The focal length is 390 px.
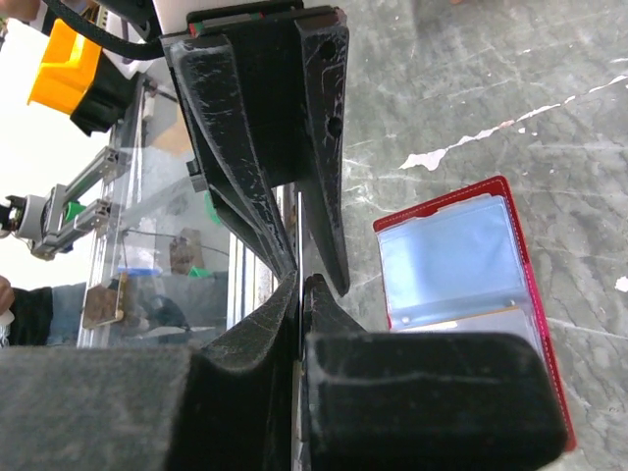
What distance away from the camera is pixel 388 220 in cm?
29.7

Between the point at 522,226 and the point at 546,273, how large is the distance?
1.27 inches

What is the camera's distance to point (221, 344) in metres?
0.082

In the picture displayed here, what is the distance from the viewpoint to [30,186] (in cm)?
156.2

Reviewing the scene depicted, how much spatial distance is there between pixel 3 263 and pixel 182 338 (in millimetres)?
964

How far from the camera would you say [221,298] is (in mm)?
465

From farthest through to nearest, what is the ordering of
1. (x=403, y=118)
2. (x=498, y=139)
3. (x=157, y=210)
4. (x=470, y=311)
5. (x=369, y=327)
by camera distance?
1. (x=157, y=210)
2. (x=403, y=118)
3. (x=369, y=327)
4. (x=498, y=139)
5. (x=470, y=311)

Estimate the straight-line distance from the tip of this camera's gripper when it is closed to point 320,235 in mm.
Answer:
46

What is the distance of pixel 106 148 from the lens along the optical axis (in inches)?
31.40

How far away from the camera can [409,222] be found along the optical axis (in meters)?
0.282

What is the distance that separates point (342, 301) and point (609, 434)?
0.187 metres

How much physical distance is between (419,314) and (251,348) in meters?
0.203

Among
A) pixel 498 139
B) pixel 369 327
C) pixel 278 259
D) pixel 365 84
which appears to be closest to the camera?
pixel 278 259

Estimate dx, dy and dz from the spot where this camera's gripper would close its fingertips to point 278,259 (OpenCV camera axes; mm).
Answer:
(-17, -4, 34)

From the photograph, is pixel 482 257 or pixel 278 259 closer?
pixel 278 259

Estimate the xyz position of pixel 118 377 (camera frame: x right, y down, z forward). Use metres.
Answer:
(-0.017, 0.012, 0.033)

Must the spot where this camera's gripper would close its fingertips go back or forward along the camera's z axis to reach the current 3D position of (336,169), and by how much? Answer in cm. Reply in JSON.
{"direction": "forward", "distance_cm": 3.2}

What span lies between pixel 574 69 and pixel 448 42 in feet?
0.334

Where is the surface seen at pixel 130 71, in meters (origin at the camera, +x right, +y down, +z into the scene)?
(-0.379, -0.322, 0.761)

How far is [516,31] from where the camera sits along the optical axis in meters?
0.271

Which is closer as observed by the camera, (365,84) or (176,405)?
(176,405)

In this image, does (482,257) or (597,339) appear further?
(482,257)

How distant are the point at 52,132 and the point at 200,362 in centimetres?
194.8

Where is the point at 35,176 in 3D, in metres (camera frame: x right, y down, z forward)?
(-1.181, -0.234, 1.578)

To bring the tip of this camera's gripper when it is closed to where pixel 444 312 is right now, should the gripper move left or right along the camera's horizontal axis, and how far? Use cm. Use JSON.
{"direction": "right", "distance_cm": 8.3}

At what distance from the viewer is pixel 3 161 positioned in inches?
70.29

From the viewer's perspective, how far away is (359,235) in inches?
12.84
